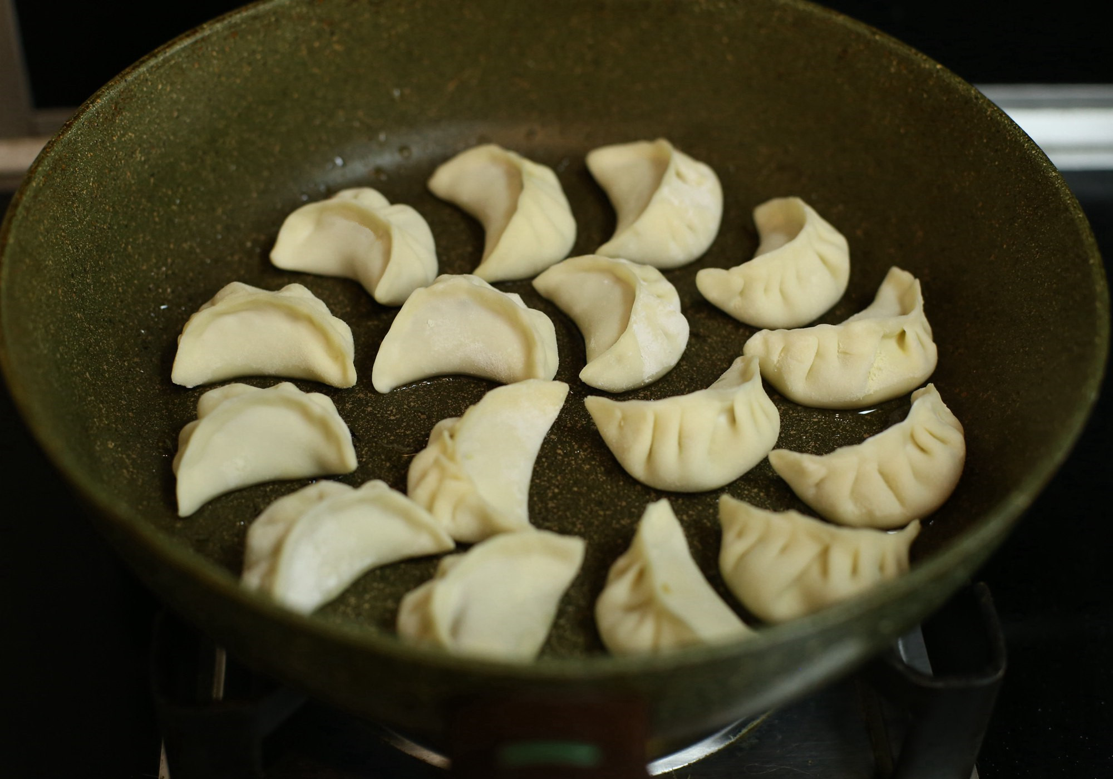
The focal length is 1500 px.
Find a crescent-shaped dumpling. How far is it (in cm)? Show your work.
Location: (336, 540)
Endpoints: (245, 566), (429, 515)
Size in the image = √((429 - 245)² + (566 - 515)²) = 191 px
Actual size ≈ 6.8 cm
Distance from the camera = focal length · actual size / size in the image = 1500 · 6.8 / 191 = 53.4 cm
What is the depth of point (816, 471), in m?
0.56
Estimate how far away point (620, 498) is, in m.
0.57
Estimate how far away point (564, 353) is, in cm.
62.8
